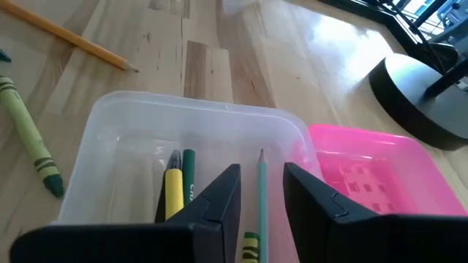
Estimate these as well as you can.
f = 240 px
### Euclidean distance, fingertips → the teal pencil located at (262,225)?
Around 5.0 centimetres.

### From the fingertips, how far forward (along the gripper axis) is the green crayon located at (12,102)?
Around 4.0 centimetres.

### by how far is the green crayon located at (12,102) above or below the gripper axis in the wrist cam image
Up by 2.3 centimetres.

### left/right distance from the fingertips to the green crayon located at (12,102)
Left by 14.6 centimetres.

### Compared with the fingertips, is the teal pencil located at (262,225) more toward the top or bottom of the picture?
Bottom.

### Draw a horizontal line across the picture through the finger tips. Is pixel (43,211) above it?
No.

